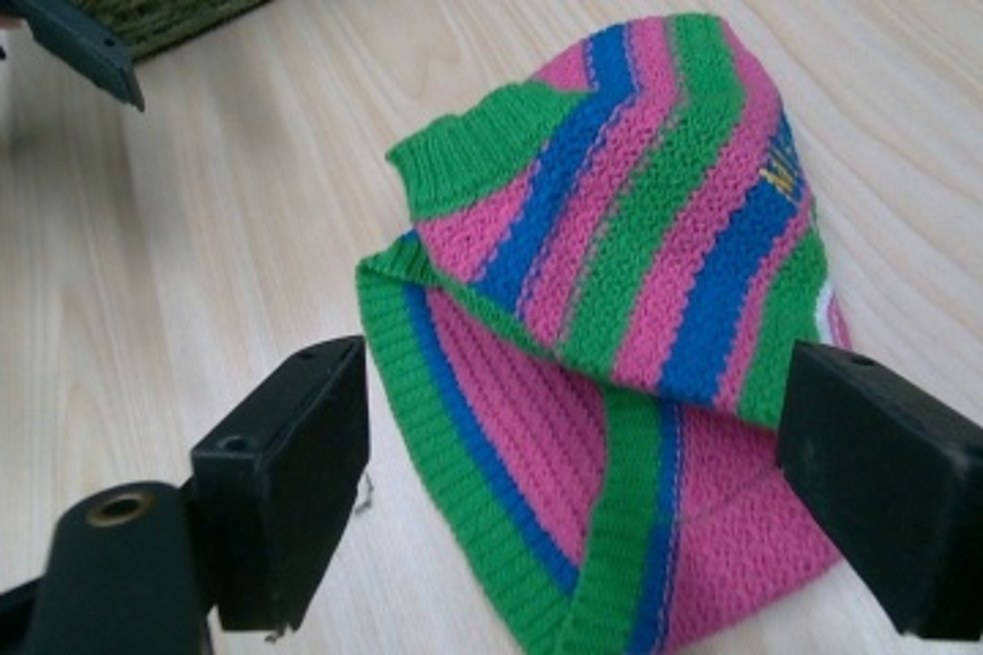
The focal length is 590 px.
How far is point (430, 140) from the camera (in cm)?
17.8
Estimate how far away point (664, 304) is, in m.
0.159
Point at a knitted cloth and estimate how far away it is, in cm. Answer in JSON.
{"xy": [593, 296], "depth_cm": 15.9}
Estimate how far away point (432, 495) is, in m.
0.178
